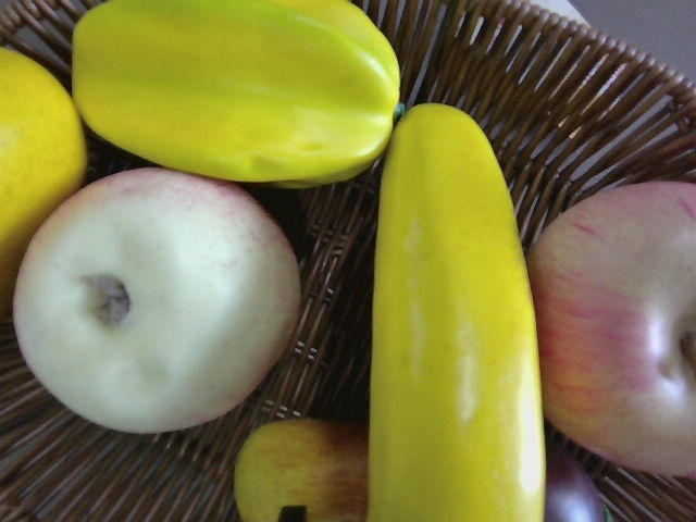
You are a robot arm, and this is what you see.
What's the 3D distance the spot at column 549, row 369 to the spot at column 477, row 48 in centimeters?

About 10.9 centimeters.

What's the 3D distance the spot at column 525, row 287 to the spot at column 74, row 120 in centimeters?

About 13.7 centimeters.

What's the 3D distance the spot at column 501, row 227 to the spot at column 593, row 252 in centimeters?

About 2.4 centimeters.

